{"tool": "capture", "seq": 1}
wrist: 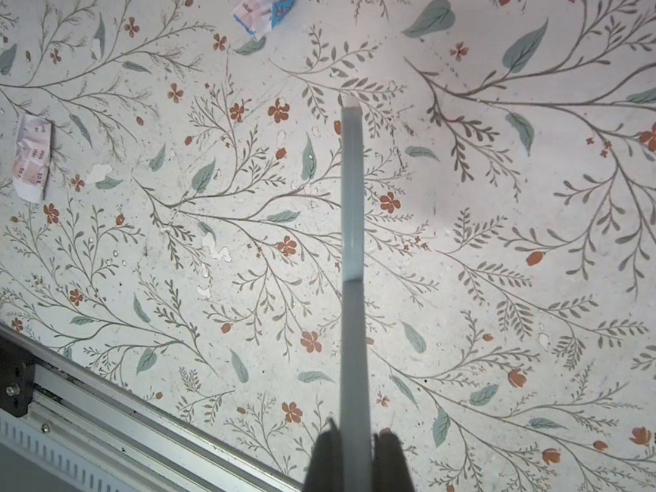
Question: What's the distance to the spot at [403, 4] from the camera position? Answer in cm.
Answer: 25.4 cm

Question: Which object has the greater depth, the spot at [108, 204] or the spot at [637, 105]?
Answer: The spot at [108, 204]

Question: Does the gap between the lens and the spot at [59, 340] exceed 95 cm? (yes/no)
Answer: No

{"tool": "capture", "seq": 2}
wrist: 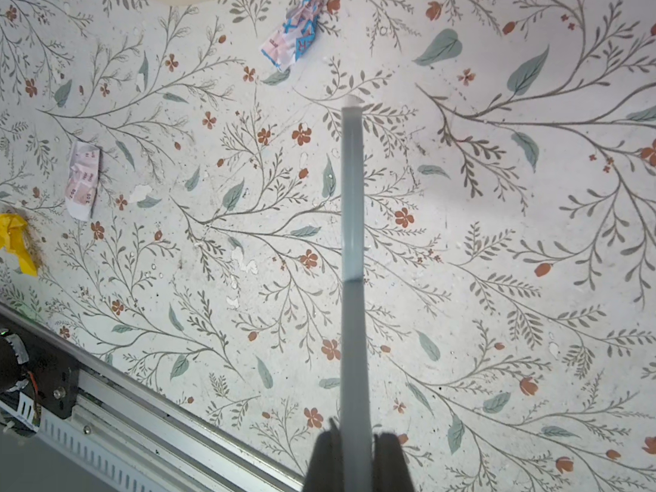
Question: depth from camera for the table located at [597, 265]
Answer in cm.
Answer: 24.9 cm

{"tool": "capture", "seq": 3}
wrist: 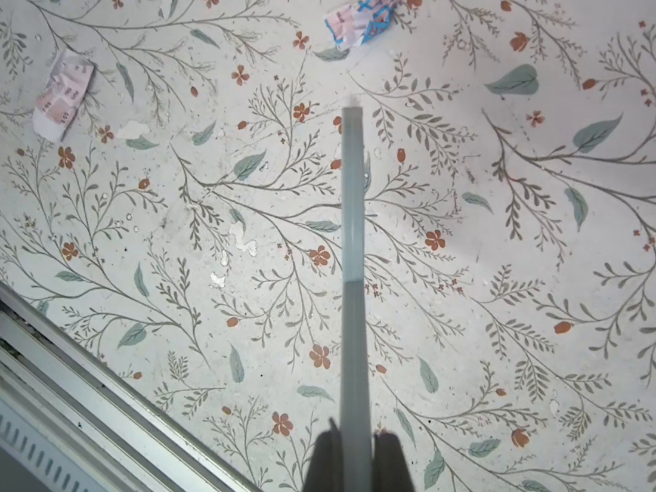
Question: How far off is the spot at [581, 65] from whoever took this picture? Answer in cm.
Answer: 24.7 cm

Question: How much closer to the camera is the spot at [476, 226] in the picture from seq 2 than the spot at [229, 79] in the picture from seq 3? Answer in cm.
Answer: 4.4 cm

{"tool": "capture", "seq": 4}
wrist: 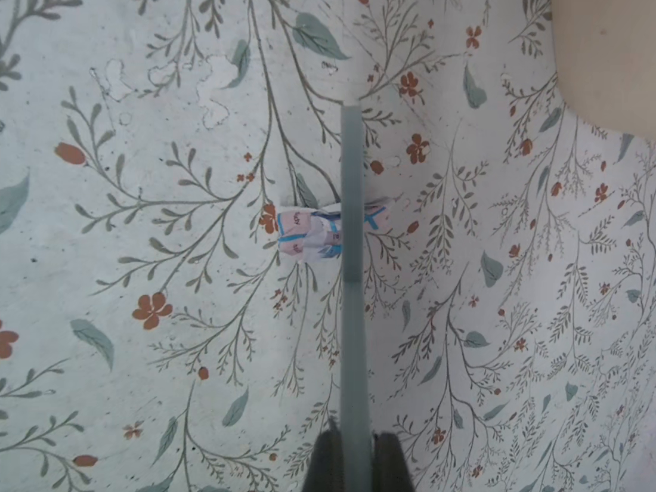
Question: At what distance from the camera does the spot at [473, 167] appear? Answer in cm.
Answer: 26.1 cm

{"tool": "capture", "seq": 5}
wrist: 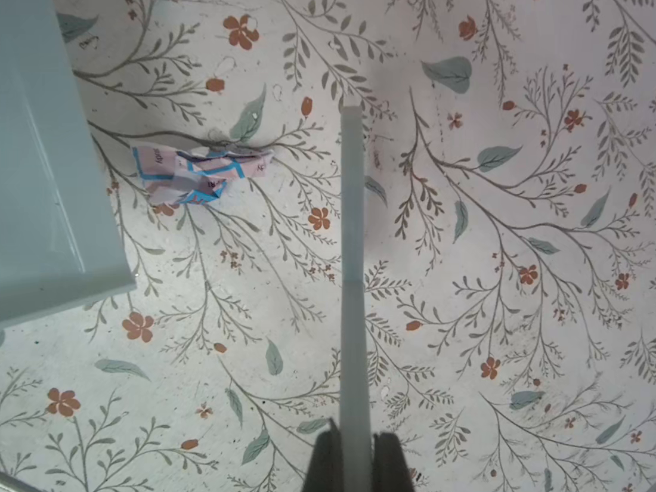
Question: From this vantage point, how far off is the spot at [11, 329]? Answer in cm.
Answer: 23.9 cm

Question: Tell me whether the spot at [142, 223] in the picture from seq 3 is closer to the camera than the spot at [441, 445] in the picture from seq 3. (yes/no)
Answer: No

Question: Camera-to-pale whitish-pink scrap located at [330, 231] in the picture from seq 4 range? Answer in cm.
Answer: 23.5 cm

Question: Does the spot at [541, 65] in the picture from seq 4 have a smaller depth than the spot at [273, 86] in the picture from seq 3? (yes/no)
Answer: Yes

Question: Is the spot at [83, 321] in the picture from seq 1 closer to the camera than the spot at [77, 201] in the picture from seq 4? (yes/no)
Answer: No

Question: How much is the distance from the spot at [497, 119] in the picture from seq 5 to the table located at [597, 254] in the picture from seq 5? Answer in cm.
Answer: 13.7 cm

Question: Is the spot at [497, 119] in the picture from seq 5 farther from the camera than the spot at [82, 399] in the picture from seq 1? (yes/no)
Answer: No

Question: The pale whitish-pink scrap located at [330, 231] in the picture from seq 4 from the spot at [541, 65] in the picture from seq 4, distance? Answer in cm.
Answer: 17.7 cm

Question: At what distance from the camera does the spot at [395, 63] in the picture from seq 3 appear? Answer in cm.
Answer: 28.2 cm

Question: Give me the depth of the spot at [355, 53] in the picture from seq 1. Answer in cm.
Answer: 27.1 cm

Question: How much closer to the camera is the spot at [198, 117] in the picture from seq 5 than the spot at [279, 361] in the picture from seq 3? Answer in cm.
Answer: 10.9 cm

